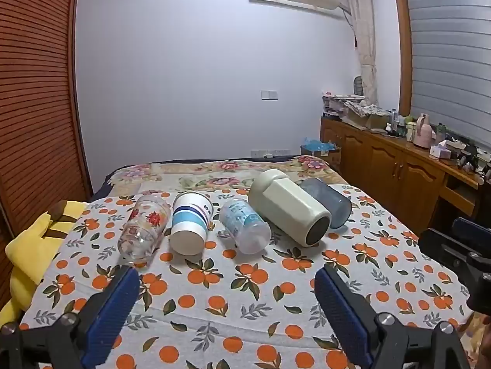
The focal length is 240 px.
Can the hand, opened 4 inches, get around the white paper cup at <191, 206>?
yep
Report the longest visible dimension of the white paper cup at <191, 206>. (in inches) Reply in plain English.
Taking its longest dimension, the white paper cup at <191, 206> measures about 4.0 inches.
Find the real distance, not the image one, between the orange-print cloth at <226, 342> and the yellow plush toy at <31, 251>. (in inches) Reply in plain English.
The Euclidean distance from the orange-print cloth at <226, 342> to the yellow plush toy at <31, 251> measures 20.1 inches.
